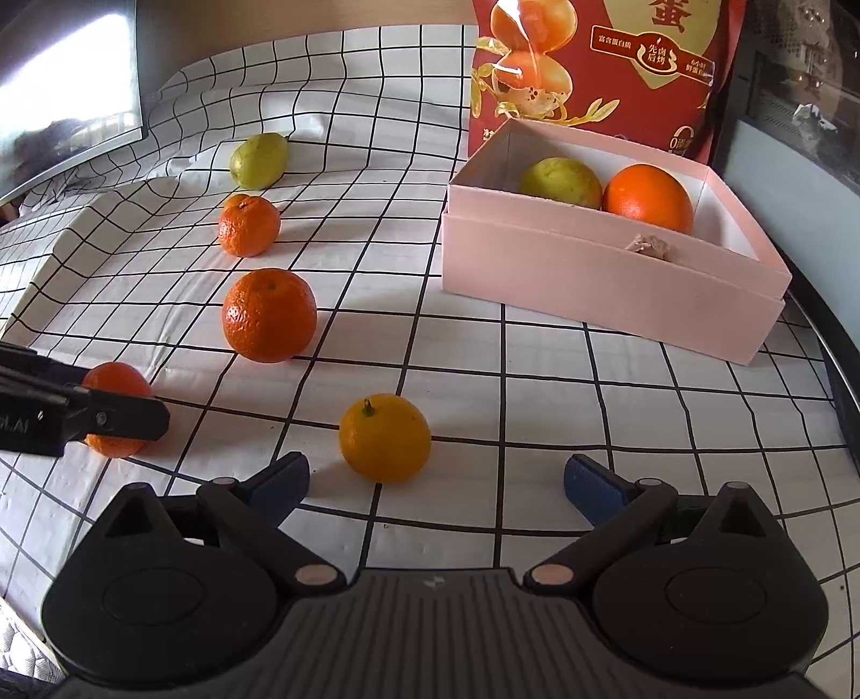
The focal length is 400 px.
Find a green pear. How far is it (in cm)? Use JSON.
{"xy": [562, 183], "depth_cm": 23.9}
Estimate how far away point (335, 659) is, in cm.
3.9
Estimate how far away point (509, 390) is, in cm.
18.6
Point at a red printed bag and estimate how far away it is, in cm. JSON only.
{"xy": [602, 65], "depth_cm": 25.7}
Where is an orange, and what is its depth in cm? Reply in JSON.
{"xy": [648, 199], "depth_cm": 22.6}
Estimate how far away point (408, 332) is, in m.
0.214
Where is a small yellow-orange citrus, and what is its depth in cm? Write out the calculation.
Location: (385, 437)
Edges: (338, 439), (431, 439)
Apparent size = 431 - 338 = 93 px
Physical size ≈ 3.4 cm
Distance = focal length · physical size / apparent size = 400 · 3.4 / 93 = 14.6 cm
